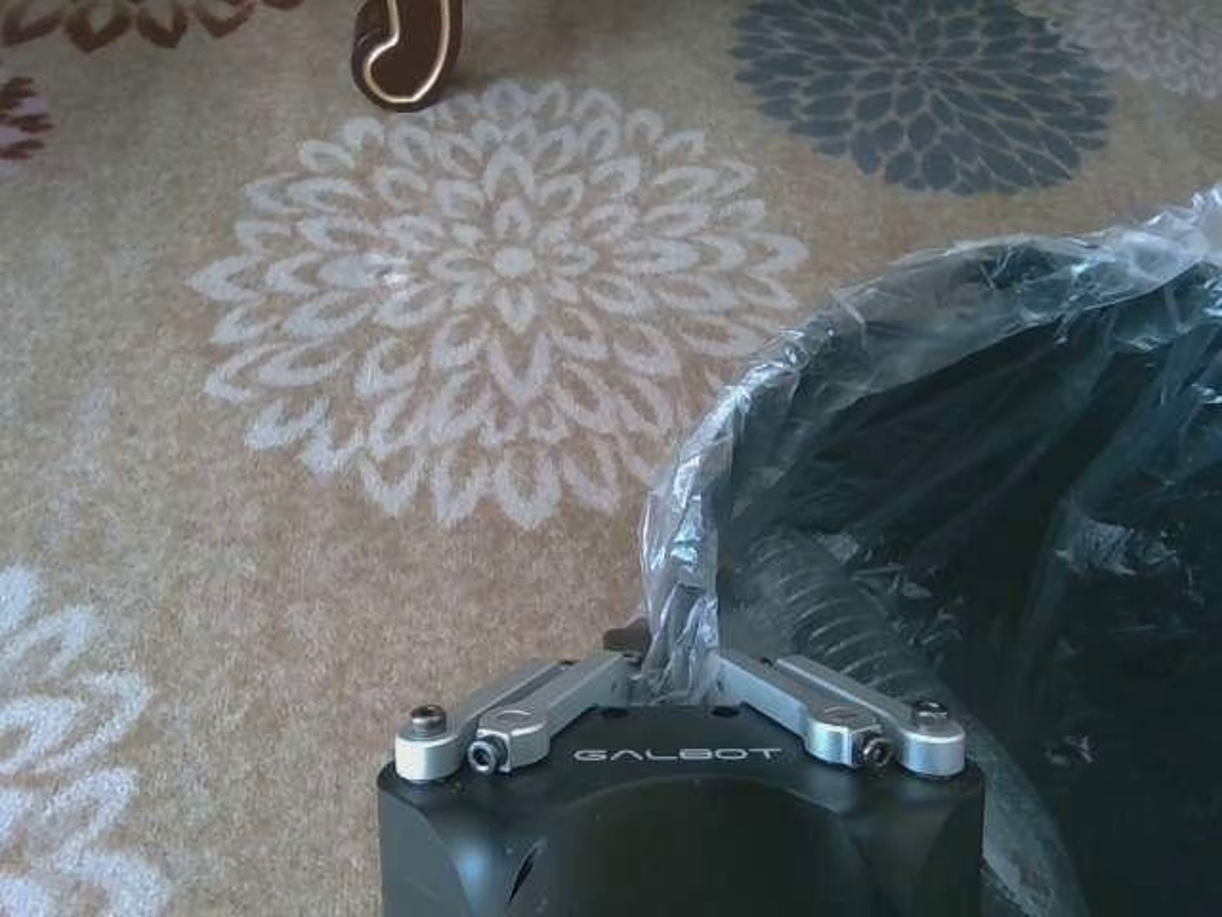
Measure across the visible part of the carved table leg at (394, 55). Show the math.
Real span ≈ 8.4 cm
Opposite edges: (354, 55), (457, 55)
Span in the image = 457 - 354 = 103 px
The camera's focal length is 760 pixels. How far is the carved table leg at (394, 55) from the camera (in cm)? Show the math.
Distance = focal length * real span / span in the image = 760 * 8.4 / 103 = 62.0 cm
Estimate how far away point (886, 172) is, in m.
0.65
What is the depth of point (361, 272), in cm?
55.6
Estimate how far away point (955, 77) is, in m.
0.73
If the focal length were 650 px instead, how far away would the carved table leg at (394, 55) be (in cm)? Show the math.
Distance = focal length * real span / span in the image = 650 * 8.4 / 103 = 53.0 cm
